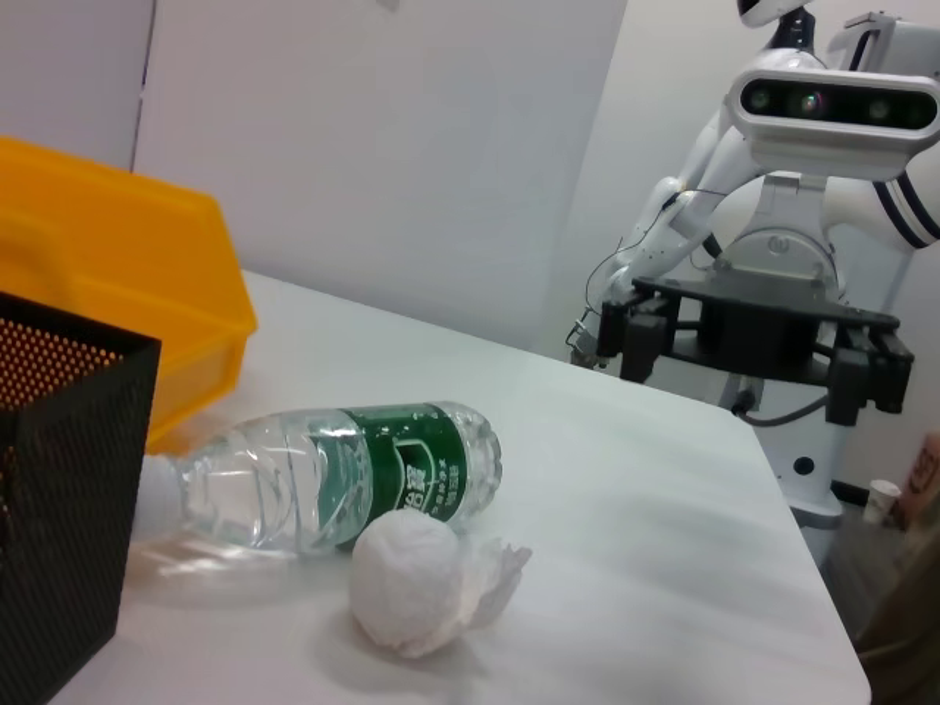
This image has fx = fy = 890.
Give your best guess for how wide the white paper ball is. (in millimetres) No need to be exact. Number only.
62
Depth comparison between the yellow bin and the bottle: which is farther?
yellow bin
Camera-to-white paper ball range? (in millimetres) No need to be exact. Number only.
328
